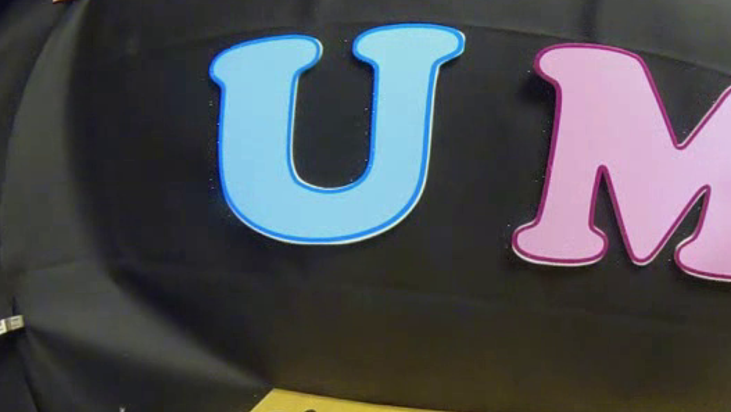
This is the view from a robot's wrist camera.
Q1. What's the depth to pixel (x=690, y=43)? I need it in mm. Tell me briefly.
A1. 401 millimeters from the camera.

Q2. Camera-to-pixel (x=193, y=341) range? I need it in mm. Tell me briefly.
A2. Looks like 660 millimeters.

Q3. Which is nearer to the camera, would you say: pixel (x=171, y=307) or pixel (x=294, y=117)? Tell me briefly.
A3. Should be pixel (x=294, y=117).

